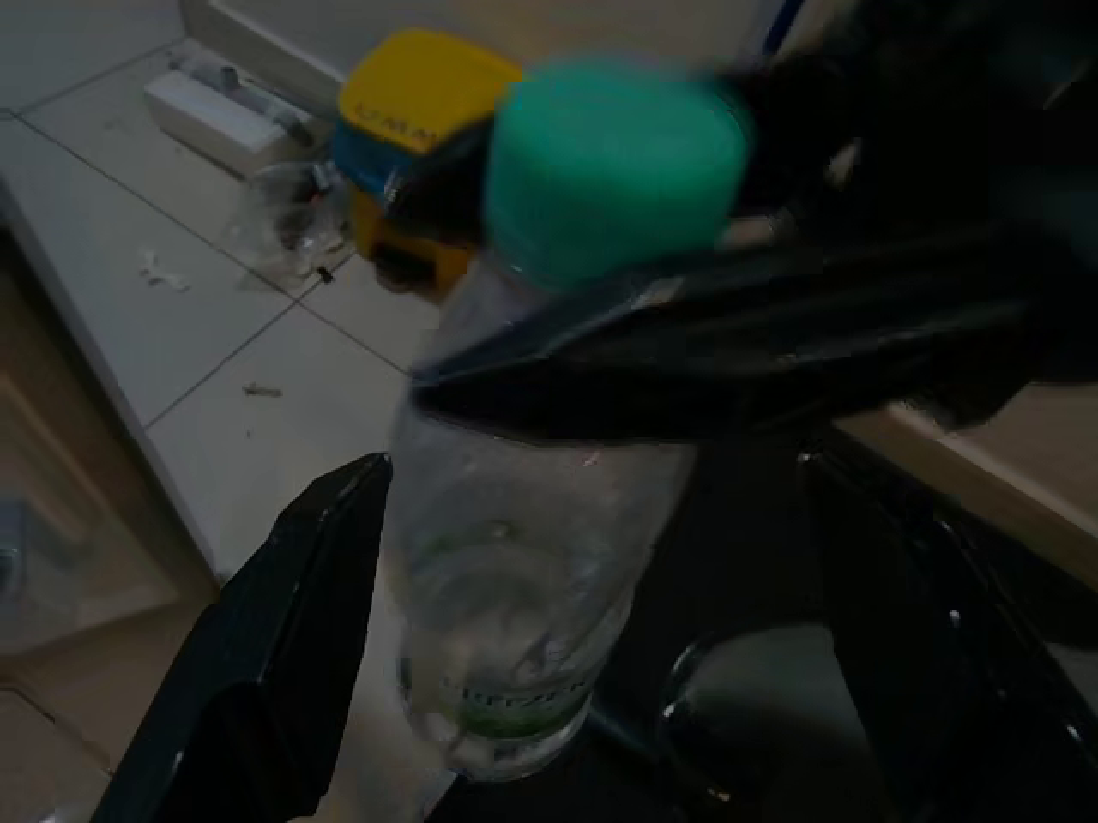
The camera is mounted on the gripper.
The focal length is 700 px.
[request] Relative to the camera, is the bottle closer or farther than the green cap at (620, 158)?
[reply] Farther.
[request] Is the green cap at (620, 158) down or up from the bottle, going by the image?
[reply] Up.
[request] Is the green cap at (620, 158) thinner than 0.05 m across?
[reply] Yes.
